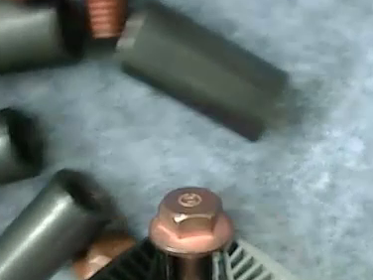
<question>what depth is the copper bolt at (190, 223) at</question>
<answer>~10.4 cm</answer>
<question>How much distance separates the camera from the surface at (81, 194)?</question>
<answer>~11.3 cm</answer>
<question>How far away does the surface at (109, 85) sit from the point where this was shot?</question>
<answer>~11.1 cm</answer>
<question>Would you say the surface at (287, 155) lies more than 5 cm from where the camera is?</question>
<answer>Yep</answer>
